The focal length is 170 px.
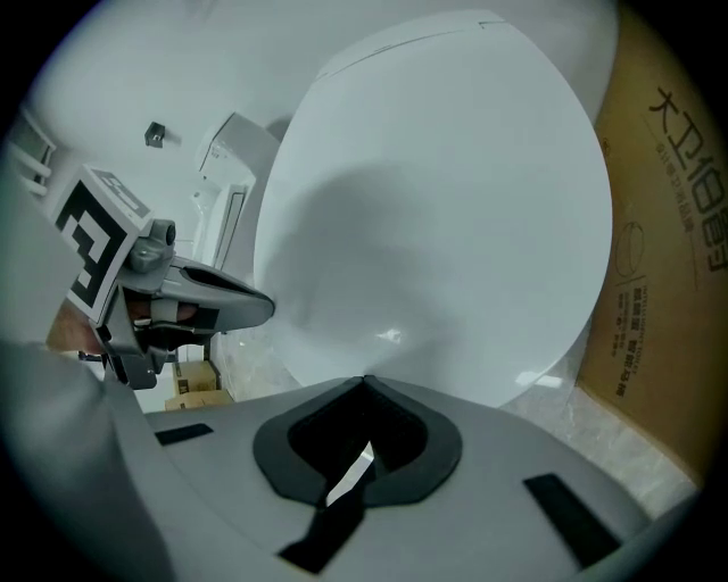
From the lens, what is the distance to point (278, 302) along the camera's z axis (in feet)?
0.55

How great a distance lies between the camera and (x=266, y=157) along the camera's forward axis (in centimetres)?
52.6

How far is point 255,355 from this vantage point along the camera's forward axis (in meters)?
1.07

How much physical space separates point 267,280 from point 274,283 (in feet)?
0.05

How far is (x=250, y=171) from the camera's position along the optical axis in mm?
502

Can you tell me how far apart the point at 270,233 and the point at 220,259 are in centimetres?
53.9

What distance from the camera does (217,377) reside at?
1.51 meters

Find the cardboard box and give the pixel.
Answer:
(672, 227)

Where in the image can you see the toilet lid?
[445, 206]

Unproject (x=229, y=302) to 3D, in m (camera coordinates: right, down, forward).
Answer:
(-0.103, 0.006, 0.110)

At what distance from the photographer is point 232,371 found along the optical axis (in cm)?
132.2

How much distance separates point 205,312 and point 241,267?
678 millimetres

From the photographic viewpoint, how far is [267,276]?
18.1 cm

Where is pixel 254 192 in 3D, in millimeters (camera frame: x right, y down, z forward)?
(-433, -400, 545)

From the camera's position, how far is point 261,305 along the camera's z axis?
0.14 meters
